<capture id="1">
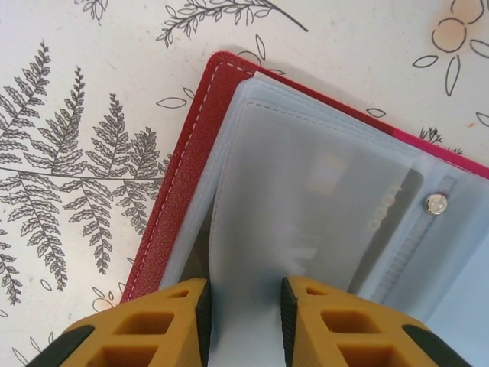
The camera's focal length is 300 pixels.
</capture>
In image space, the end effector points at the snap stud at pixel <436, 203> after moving up.
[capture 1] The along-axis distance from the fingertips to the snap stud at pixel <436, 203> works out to 1.0 centimetres.
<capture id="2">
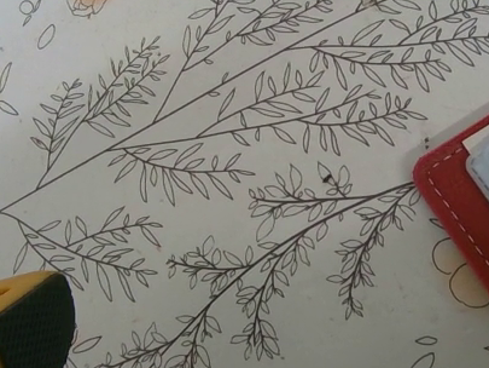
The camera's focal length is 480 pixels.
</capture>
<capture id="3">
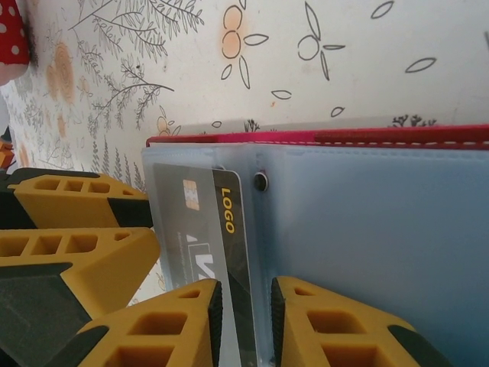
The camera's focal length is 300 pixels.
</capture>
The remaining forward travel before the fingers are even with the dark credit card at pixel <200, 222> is 2.7 centimetres.
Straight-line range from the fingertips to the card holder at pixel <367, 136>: 5.8 centimetres.
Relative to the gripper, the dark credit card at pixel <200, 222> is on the left.
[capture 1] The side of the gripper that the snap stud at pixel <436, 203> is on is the right.
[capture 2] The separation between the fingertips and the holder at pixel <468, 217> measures 4.2 centimetres.
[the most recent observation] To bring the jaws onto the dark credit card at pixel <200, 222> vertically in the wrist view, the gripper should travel 0.8 centimetres up.
